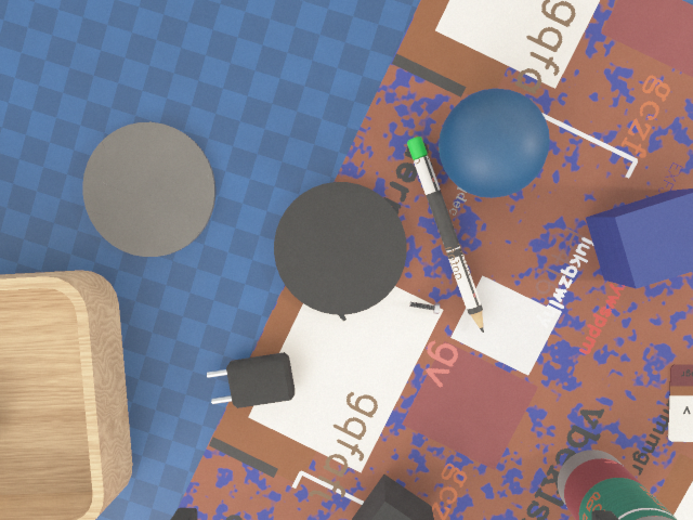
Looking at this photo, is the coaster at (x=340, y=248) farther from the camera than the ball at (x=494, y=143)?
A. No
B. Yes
B
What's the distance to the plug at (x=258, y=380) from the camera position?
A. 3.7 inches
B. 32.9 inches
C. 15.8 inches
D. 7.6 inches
C
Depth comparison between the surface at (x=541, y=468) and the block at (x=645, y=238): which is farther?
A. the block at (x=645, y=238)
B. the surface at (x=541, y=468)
B
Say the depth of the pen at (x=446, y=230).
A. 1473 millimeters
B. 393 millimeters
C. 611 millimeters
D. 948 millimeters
B
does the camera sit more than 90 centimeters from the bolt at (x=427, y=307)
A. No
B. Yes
A
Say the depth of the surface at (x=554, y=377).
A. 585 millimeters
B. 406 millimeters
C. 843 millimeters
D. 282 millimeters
B
